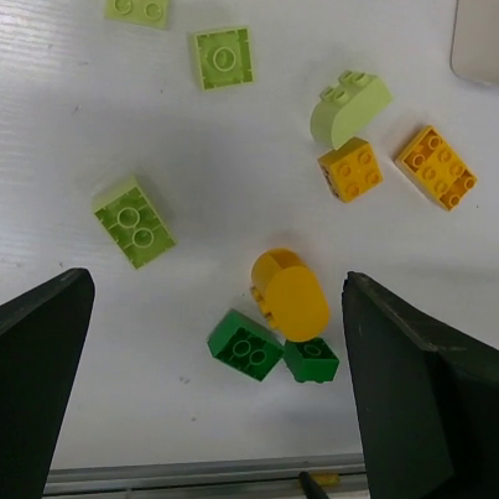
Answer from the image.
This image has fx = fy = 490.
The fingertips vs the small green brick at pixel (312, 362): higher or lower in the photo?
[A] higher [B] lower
[A] higher
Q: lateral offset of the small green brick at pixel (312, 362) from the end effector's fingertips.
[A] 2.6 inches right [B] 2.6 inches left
[A] 2.6 inches right
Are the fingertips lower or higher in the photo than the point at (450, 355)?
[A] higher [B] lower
[A] higher
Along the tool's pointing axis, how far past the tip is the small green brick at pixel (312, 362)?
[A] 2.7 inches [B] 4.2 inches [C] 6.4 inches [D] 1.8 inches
[A] 2.7 inches
